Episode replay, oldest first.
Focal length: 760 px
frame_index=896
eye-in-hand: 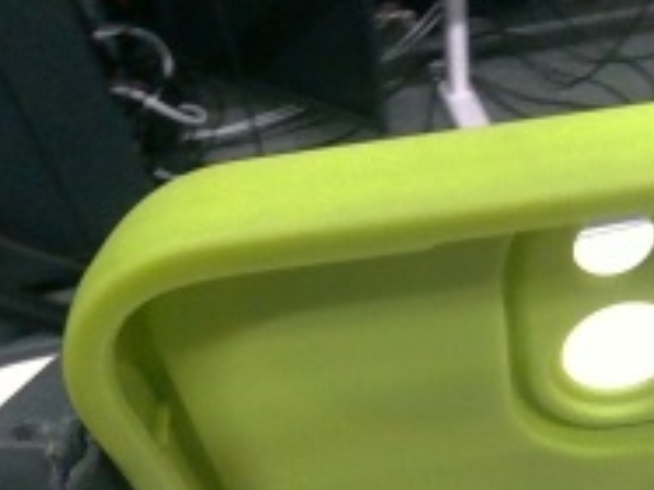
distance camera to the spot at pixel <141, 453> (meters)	0.06
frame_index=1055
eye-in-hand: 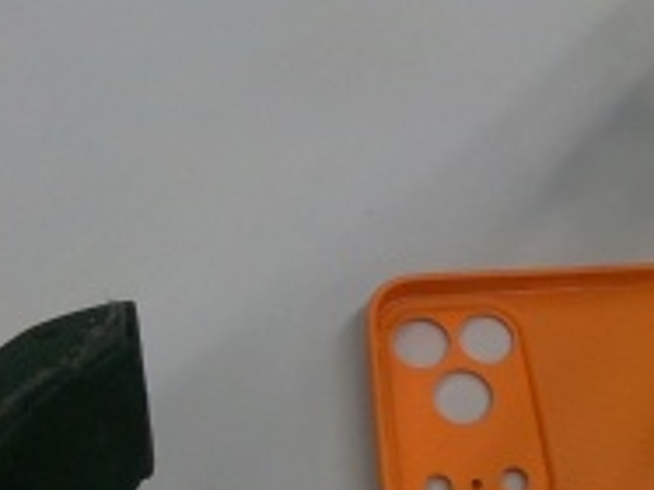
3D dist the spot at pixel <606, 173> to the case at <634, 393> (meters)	0.09
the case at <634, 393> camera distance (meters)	0.20
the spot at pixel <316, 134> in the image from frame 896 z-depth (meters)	1.64
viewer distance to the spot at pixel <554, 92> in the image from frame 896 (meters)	1.63
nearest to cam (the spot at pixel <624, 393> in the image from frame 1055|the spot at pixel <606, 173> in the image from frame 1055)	spot at pixel <624, 393> in the image from frame 1055
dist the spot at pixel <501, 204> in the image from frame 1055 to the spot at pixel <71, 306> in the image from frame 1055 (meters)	0.14
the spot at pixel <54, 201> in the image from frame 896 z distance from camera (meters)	1.20
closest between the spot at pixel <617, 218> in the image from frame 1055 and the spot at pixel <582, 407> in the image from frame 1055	spot at pixel <582, 407> in the image from frame 1055
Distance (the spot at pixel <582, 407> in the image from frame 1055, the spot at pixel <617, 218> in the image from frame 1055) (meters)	0.07
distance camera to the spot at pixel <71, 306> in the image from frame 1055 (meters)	0.23
